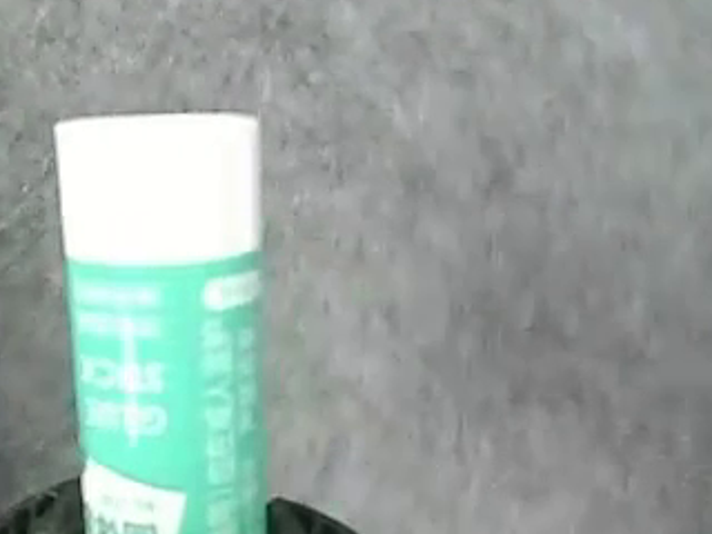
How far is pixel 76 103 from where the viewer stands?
256 mm

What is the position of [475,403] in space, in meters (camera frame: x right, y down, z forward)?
(0.031, 0.036, 0.267)

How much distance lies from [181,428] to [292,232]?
0.512 ft

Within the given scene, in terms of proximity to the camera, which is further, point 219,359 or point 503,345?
point 503,345

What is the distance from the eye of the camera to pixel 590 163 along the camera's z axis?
0.275m

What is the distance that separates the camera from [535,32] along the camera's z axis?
0.275 metres

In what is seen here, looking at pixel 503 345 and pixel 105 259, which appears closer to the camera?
pixel 105 259

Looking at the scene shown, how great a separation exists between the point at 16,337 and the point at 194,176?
6.41 inches

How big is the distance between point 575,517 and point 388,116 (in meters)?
0.116

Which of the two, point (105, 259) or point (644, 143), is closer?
point (105, 259)

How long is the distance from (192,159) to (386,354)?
0.165m

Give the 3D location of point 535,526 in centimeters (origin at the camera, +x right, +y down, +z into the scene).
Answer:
(4.7, 6.9, 26.7)

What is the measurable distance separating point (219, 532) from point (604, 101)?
0.197 meters

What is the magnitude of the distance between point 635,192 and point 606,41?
0.040 metres

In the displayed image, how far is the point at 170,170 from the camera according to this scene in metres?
0.104

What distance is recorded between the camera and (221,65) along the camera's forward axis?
0.262 metres

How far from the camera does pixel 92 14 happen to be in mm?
258

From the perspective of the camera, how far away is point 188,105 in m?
0.260

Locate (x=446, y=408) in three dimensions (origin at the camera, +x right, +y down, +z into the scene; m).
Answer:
(0.024, 0.037, 0.266)

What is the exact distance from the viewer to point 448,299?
26.8 centimetres

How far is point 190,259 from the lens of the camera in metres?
0.107
